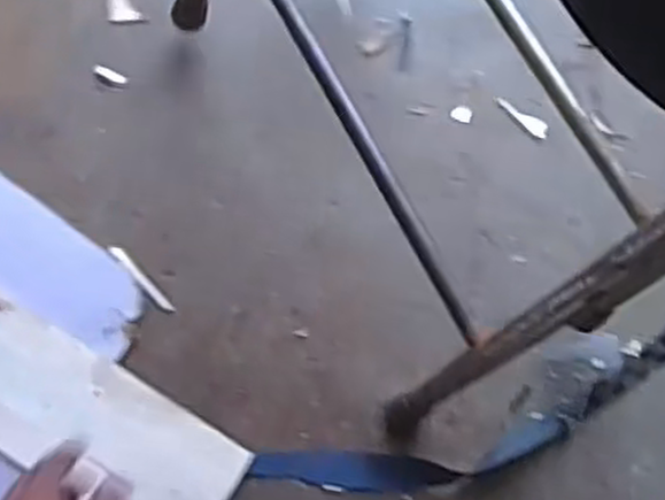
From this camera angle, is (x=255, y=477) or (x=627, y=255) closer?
(x=627, y=255)

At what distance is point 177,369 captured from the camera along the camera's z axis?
75.0 centimetres

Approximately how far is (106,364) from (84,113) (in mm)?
235

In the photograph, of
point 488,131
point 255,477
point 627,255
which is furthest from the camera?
point 488,131

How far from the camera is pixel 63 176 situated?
798 millimetres

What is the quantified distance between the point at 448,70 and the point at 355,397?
31.3 cm

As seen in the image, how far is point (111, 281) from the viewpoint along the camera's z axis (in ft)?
2.521

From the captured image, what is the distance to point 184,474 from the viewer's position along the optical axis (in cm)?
71.5

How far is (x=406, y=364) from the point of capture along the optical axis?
0.753 meters

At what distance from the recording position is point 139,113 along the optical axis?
0.820m

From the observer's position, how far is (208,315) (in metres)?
0.767

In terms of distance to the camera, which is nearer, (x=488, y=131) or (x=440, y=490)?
(x=440, y=490)

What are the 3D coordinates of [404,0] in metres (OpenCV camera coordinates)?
(0.069, -0.239, 0.859)

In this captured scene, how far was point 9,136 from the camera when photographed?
2.652 feet

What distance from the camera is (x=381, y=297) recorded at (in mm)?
772

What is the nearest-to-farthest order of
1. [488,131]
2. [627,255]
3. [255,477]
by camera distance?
1. [627,255]
2. [255,477]
3. [488,131]

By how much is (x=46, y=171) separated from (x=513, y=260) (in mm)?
416

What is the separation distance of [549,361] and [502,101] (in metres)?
0.240

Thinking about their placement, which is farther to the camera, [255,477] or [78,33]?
[78,33]

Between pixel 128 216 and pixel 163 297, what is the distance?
0.268 ft

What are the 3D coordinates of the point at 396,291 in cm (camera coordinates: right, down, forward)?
(5.4, 3.5, 77.3)

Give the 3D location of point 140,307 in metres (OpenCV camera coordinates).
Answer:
(-0.162, 0.048, 0.764)

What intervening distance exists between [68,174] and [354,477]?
361 mm
